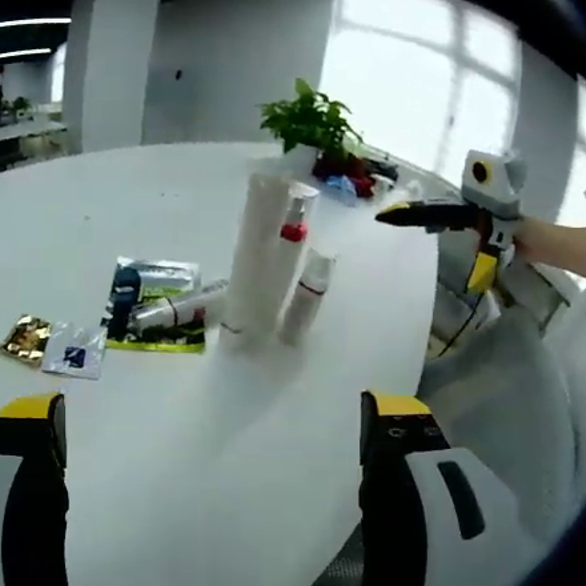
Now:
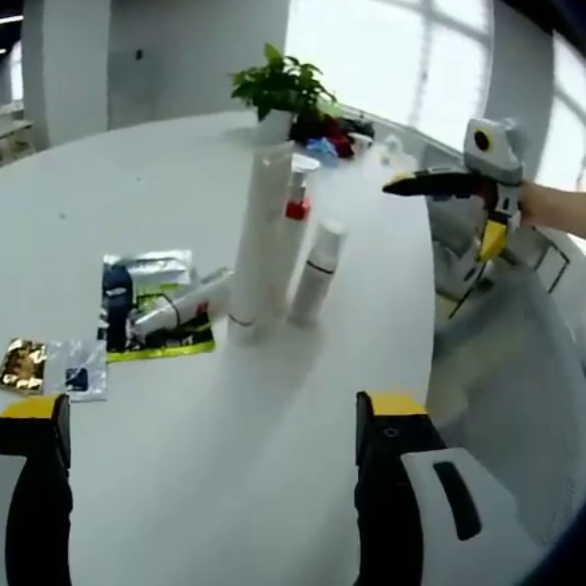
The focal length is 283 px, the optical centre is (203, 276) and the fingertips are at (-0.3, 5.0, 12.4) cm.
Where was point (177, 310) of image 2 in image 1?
[175, 312]
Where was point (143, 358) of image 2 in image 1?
[138, 350]
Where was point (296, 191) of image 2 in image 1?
[294, 215]
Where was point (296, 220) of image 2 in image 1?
[291, 242]
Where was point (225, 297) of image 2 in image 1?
[222, 307]
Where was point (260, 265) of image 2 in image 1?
[252, 279]
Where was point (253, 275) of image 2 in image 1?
[246, 286]
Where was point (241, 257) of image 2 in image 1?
[235, 269]
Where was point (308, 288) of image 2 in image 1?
[298, 306]
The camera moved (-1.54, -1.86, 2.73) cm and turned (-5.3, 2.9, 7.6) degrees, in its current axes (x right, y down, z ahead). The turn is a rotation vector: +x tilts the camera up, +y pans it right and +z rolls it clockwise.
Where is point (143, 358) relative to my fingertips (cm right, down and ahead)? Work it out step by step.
In image 1: (138, 350)
Lens distortion: small
With the camera's turn undone = (138, 350) rotated by (5.3, -2.9, -7.6) degrees = (133, 332)
Shift in y = 332 - 358 = -26 px
Pixels from centre = 332 - 276 = 56 px
Depth = (focal length * move down - pixels from centre * move ahead) / shift = (283 * (-1.86) - 56 * 2.73) / (-26) = (-526.38 - 152.88) / (-26) = -679.26 / (-26) = 26.1 cm
Right of the camera ~ -5.9 cm
Down from the camera ~ 8.0 cm
From the fingertips = (right, down, depth) - fingertips = (-5.9, 8.0, 26.1) - (-0.3, 5.0, 12.4) = (-5.6, 3.0, 13.7) cm
Between the fingers? no
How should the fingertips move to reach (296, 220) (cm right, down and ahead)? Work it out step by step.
In image 1: (291, 242)
Lens distortion: small
With the camera's turn undone = (291, 242) rotated by (5.3, -2.9, -7.6) degrees = (270, 205)
Shift in x = 270 - 296 = -26 px
Pixels from centre = 270 - 203 = 67 px
Depth = (focal length * move right - pixels from centre * move ahead) / shift = (283 * (-1.54) - 67 * 2.73) / (-26) = (-435.82 - 182.91) / (-26) = -618.73 / (-26) = 23.8 cm
Right of the camera ~ 8.2 cm
Down from the camera ~ -5.0 cm
From the fingertips = (right, down, depth) - fingertips = (8.2, -5.0, 23.8) - (-0.3, 5.0, 12.4) = (8.5, -10.0, 11.4) cm
Between the fingers? no
